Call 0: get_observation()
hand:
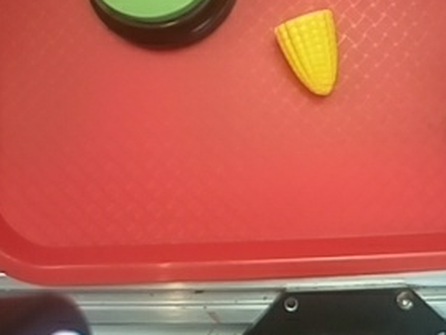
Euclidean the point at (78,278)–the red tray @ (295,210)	12.0 cm
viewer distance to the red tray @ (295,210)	28.6 cm
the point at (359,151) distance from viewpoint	28.3 cm
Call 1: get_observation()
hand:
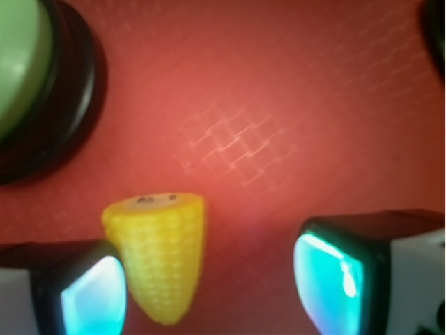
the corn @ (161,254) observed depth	6.6 cm
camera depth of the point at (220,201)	8.8 cm
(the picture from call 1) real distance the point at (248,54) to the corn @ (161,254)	8.2 cm
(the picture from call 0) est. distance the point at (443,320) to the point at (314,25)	16.6 cm
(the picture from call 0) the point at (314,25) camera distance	26.9 cm
